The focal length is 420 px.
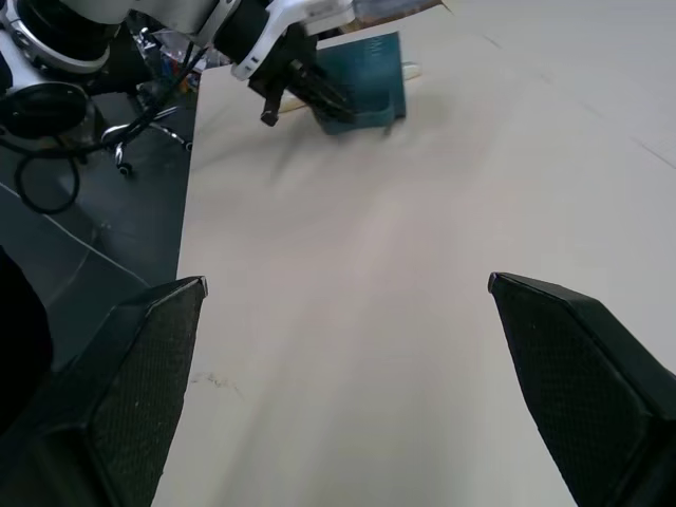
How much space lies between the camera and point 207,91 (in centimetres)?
58.9

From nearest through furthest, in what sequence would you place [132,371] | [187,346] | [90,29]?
[132,371]
[187,346]
[90,29]

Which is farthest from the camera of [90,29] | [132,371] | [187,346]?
[90,29]

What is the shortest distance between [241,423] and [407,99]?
366 millimetres

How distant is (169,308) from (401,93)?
35.7cm

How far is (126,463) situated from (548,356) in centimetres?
7.4

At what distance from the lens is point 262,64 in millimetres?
332

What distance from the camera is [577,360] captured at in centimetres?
6.9

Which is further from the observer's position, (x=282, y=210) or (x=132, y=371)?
(x=282, y=210)

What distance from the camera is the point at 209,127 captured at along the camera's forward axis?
50.8 cm

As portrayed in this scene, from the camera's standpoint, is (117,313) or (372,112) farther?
(372,112)

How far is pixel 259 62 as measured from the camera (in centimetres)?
32.5

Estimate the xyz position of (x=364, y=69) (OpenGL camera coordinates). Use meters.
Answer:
(0.029, 0.165, -0.374)

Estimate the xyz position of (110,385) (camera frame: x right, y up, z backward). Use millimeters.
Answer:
(-31, -19, -58)

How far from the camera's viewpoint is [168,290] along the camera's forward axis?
0.277 feet

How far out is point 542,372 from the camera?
8.0cm

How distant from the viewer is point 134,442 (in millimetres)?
64

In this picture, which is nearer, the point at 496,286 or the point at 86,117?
the point at 496,286

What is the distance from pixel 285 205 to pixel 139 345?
314mm

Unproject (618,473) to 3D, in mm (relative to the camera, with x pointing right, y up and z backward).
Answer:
(42, -32, -60)

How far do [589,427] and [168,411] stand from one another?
73mm

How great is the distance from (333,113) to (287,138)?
8.1 cm

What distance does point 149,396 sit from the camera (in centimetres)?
7.0
